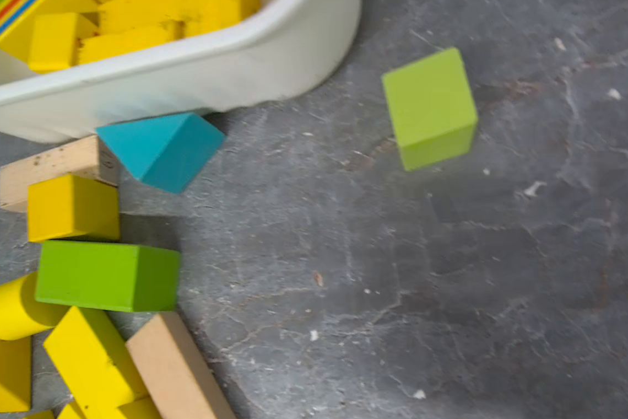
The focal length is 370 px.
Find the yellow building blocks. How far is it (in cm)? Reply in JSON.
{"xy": [90, 369], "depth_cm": 19.0}
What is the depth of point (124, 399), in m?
0.18
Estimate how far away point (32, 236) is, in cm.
19.1
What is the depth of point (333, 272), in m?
0.18
